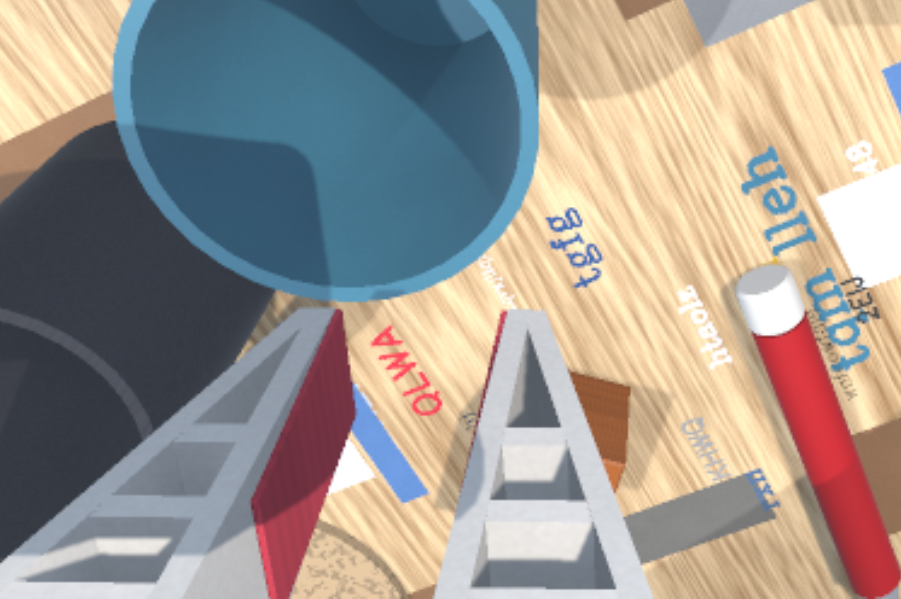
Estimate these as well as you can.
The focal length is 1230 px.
the 3d offset from hand to the mug seen at (20, 399) in hand frame
(Unit: centimeters) Digits only. Positive means left and up and forward.
[+13.0, -10.4, +12.6]
Is the marker seen at (820, 428) on the gripper's right or left side?
right
distance left right from fingers to the cup seen at (341, 80) (centimeters)? Digits only. Positive means left.
+4.6
As seen by the hand camera, should the hand move up or down to line up on the marker seen at (820, 428)?
down
